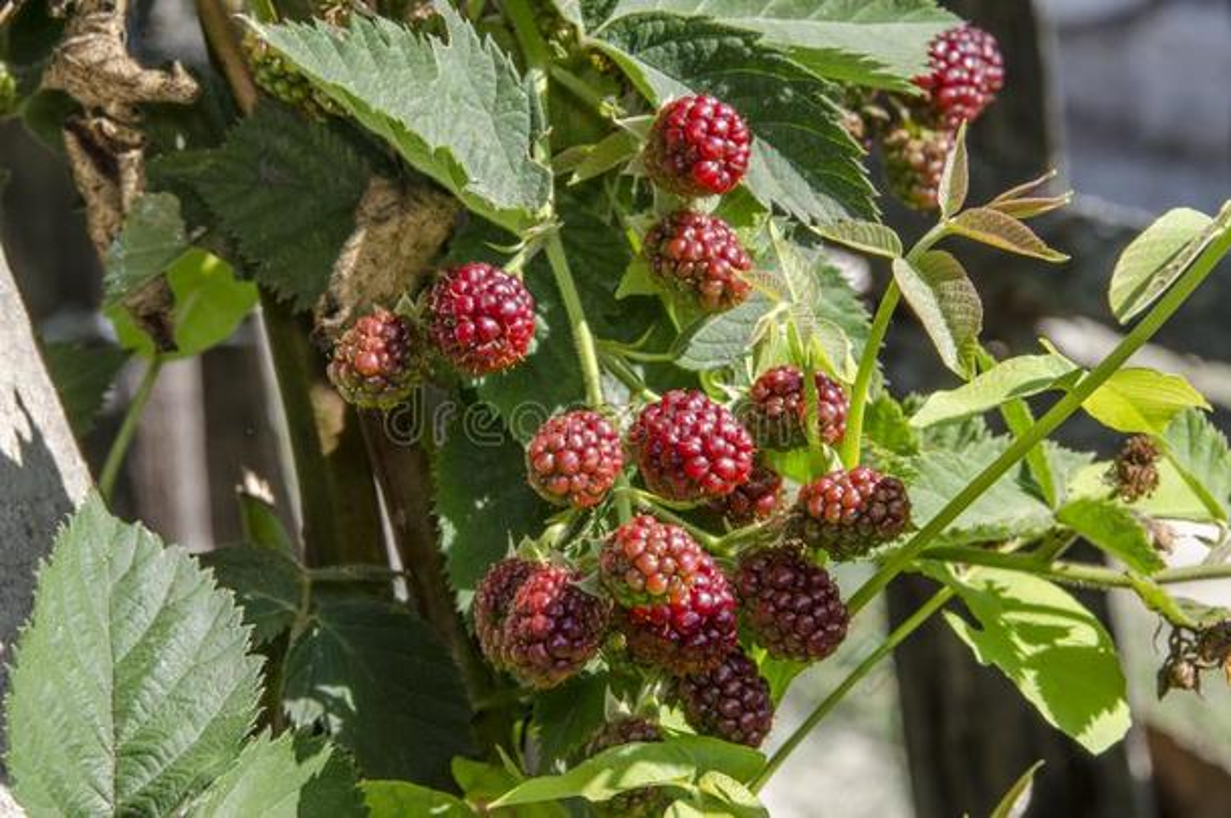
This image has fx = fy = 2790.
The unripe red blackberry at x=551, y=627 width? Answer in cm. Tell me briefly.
Just about 1.9 cm.
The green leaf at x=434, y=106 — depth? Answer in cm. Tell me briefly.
Close to 45.6 cm.
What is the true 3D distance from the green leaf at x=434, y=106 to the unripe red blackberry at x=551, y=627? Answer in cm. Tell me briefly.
Just about 8.9 cm.
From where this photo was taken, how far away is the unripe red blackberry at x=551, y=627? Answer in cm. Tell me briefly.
The depth is 43.1 cm.
